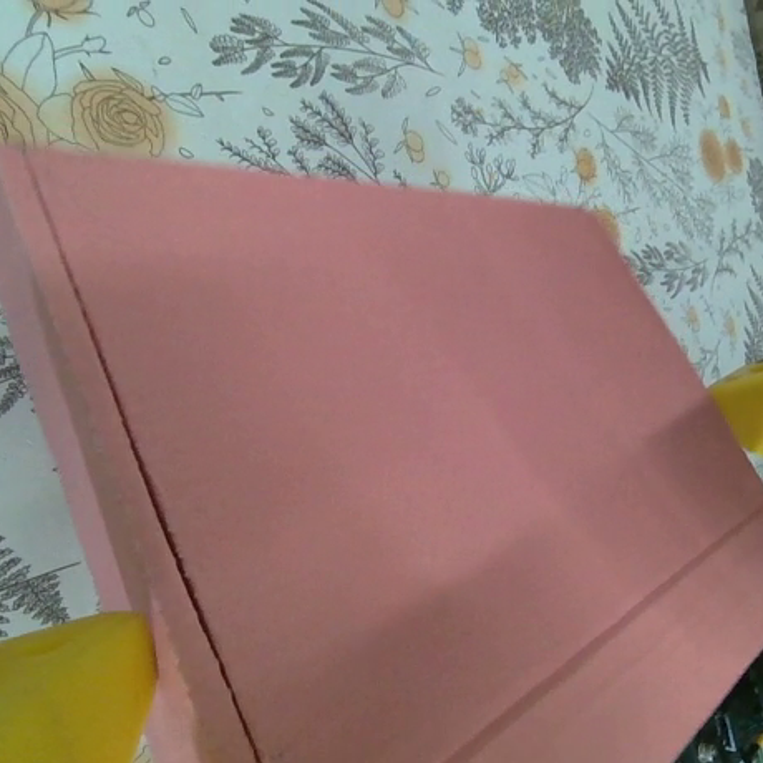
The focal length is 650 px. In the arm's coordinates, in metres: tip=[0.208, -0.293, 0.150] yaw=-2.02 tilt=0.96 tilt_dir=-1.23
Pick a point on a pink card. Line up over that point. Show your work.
Pink card: at (445, 534)
Where the gripper would land: (399, 621)
Offset right in the image ~ 0.012 m
Offset up in the image ~ 0.014 m
Image right, in the arm's axes = (cos(yaw), sin(yaw)) = (cos(-2.02), sin(-2.02)) = (-0.434, -0.901)
Image up, in the arm's axes = (-sin(yaw), cos(yaw)) = (0.901, -0.434)
Move = offset right * image right + offset up * image up = 0.012 * (-0.434, -0.901) + 0.014 * (0.901, -0.434) = (0.007, -0.017) m
New position = tip + move = (0.208, -0.293) + (0.007, -0.017) = (0.215, -0.310) m
Length of the move = sqrt(0.007**2 + (-0.017)**2) = 0.018 m
Lined up before the move (within 0.02 m)? 0.018 < 0.02, so yes
